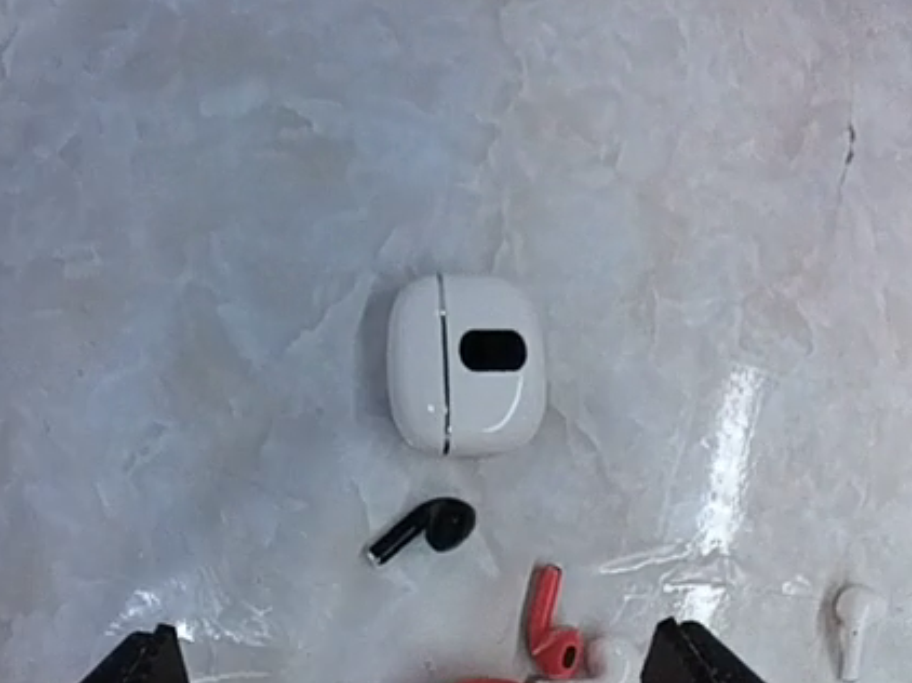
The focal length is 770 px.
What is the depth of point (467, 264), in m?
0.245
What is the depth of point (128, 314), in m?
0.234
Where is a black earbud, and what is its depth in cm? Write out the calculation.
Location: (441, 517)
Opposite edges: (374, 541), (475, 516)
Size in pixels = sqrt((475 - 374)^2 + (541 - 516)^2) = 104 px
Physical size ≈ 2.9 cm
Depth = focal length * physical size / size in pixels = 770 * 2.9 / 104 = 21.5 cm
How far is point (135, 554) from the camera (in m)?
0.206
